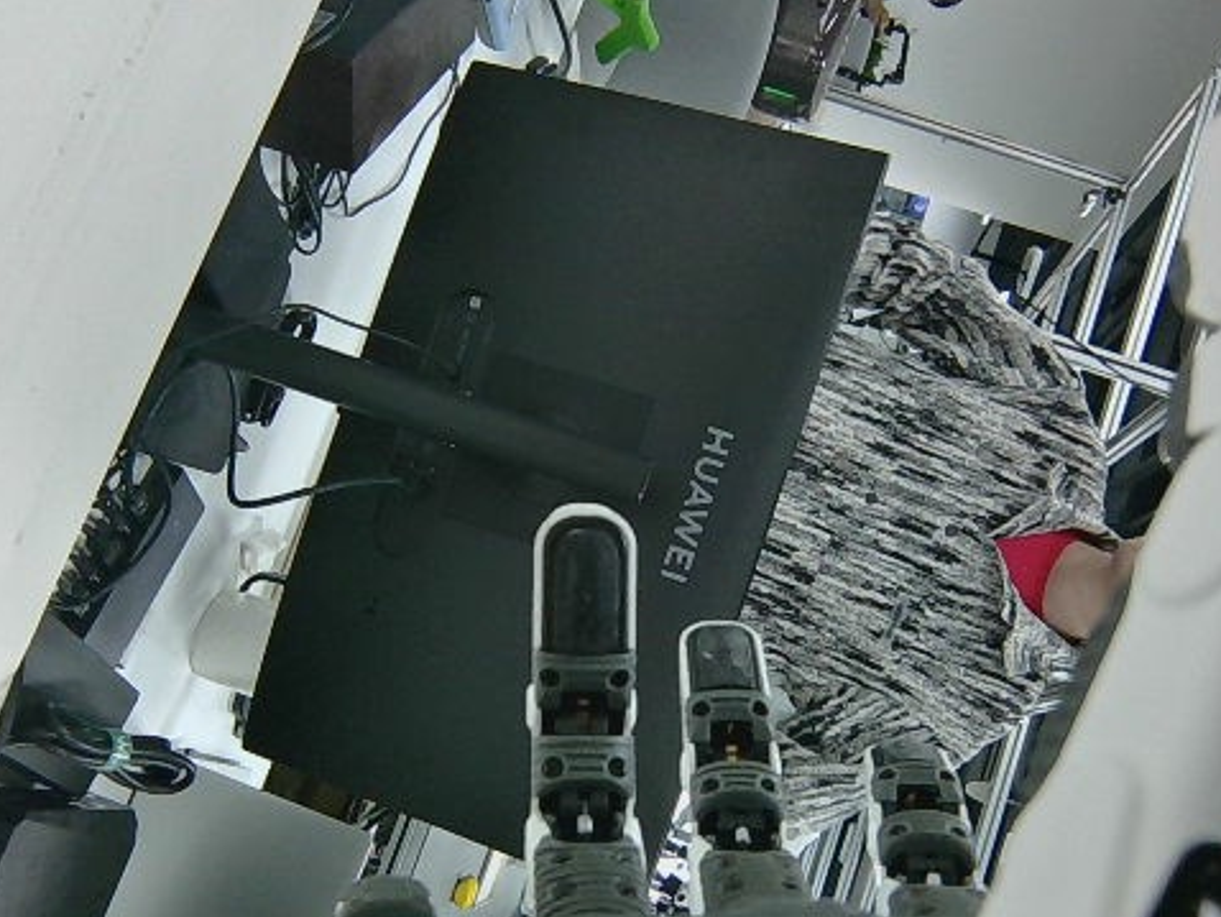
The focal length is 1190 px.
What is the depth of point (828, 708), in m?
1.388
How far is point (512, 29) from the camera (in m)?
1.114
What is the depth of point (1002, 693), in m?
1.356
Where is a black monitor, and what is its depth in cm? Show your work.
Pixel: (619, 274)
Edge pixels: (437, 823), (675, 108)
Size in pixels = √((675 - 437)² + (823 - 108)²) = 754 px
Real size ≈ 51.7 cm
Distance from the camera = focal length · real size / size in pixels = 1190 · 51.7 / 754 = 81.6 cm
